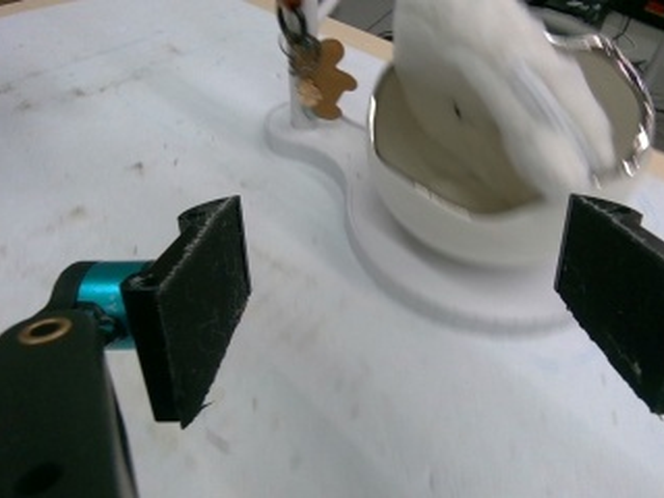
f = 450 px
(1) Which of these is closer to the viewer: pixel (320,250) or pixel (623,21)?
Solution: Pixel (320,250)
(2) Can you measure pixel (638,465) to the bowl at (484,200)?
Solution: 5.2 inches
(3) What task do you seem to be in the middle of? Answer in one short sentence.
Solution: Something white and soft-looking seems to be being put into or taken out of a bowl.
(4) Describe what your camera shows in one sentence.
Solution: Two black gripper fingers are over a marked white surface, with a silver-rimmed white bowl on a white base, a blurry white item in the bowl's opening, and a brown figure-shaped charm hanging from a post nearby.
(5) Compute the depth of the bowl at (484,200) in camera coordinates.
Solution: 7.5 inches
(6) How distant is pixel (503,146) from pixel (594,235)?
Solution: 3.4 inches
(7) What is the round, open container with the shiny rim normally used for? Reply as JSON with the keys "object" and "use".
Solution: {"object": "bowl", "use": "holding food or small items"}
